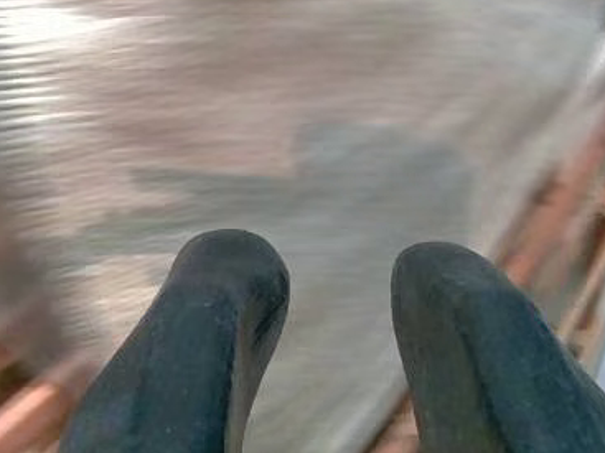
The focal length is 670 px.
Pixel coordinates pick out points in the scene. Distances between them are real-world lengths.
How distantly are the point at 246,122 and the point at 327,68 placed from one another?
0.082ft

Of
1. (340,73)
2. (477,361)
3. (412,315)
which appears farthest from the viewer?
(340,73)

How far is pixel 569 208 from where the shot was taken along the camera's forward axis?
1.072ft

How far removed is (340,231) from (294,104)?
3.9 cm

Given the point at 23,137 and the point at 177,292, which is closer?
the point at 177,292

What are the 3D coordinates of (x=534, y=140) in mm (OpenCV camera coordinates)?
(95, -35, 279)

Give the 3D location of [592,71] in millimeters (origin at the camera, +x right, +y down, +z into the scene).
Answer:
(141, -76, 330)

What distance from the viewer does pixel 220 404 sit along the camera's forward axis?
0.062m

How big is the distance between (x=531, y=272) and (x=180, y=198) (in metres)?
0.205

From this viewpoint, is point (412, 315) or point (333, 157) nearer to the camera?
point (412, 315)

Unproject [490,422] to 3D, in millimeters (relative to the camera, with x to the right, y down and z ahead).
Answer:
(17, 18, 64)

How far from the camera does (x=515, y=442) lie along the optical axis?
6.1cm

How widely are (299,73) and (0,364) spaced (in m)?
0.205

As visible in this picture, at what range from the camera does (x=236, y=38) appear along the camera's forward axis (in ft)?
0.424

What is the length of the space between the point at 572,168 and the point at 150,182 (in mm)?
267

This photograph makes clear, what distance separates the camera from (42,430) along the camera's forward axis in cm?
25.0

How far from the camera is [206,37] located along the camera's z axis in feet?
0.407

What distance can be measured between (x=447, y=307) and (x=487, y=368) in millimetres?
13

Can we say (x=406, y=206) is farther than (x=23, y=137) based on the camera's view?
Yes

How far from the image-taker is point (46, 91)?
11.5cm

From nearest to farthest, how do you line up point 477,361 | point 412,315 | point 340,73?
1. point 477,361
2. point 412,315
3. point 340,73

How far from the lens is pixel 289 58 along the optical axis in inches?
5.55

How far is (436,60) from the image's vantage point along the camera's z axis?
18.7 centimetres
